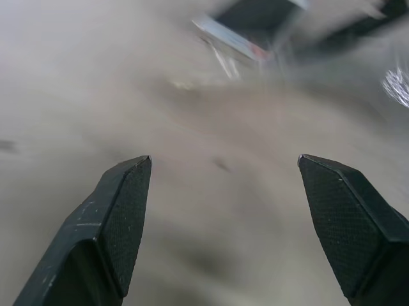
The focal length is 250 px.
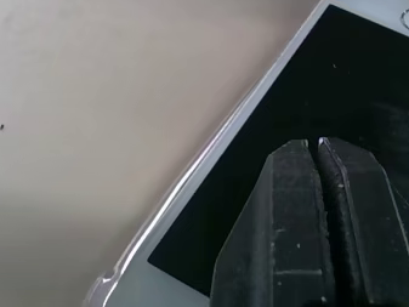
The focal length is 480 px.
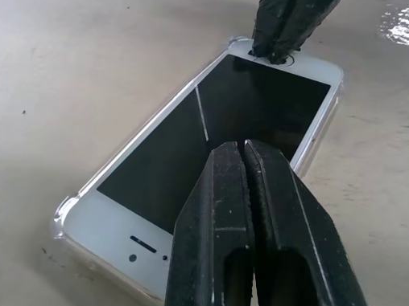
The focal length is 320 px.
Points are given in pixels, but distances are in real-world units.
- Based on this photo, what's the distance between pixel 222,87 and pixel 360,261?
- 0.083 m
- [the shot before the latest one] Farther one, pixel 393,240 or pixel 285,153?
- pixel 285,153
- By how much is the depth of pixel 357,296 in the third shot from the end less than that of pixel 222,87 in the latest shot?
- 0.070 m
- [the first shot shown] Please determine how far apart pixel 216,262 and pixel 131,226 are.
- 0.033 m
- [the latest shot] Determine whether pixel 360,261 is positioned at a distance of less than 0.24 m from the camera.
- yes
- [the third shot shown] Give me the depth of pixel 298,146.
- 0.120 m
